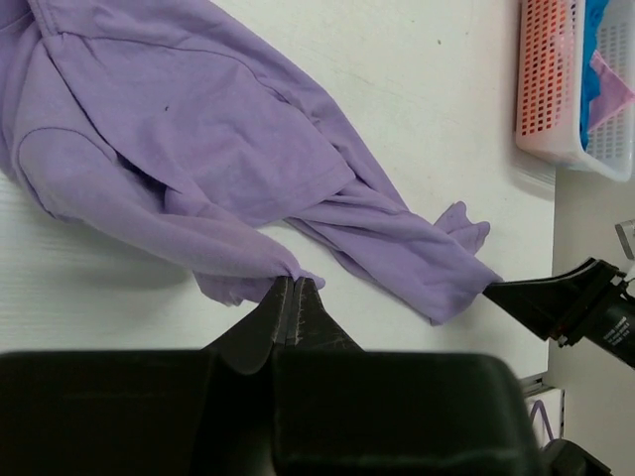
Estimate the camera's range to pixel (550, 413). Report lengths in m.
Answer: approx. 0.725m
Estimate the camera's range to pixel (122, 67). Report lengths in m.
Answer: approx. 0.282m
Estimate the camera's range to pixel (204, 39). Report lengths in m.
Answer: approx. 0.312m
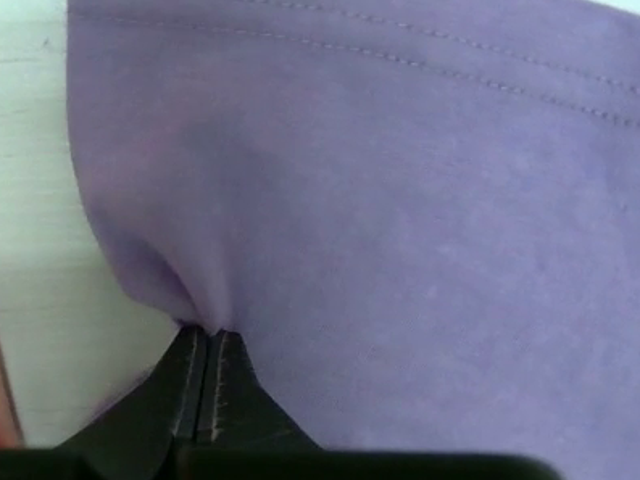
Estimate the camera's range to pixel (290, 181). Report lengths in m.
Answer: approx. 0.138m
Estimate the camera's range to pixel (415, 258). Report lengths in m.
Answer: approx. 0.148m
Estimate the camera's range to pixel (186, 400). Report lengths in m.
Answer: approx. 0.095m
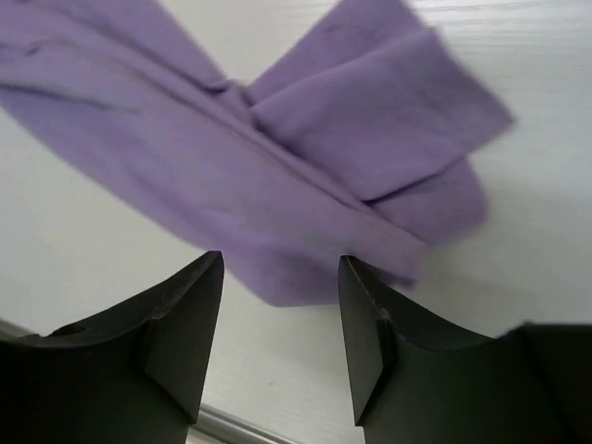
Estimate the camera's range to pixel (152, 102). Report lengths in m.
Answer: approx. 0.208m
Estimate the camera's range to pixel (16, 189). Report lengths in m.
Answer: approx. 0.301m
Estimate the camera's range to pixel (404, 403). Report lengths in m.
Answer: approx. 0.071m
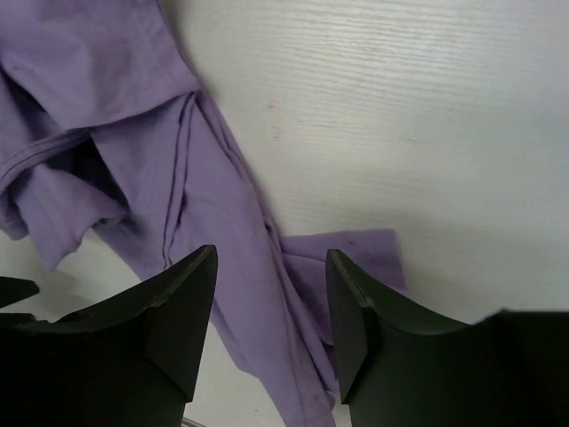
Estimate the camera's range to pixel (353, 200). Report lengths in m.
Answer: approx. 0.242m
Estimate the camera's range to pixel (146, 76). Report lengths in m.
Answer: approx. 0.226m
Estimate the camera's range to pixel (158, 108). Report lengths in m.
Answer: approx. 0.243m
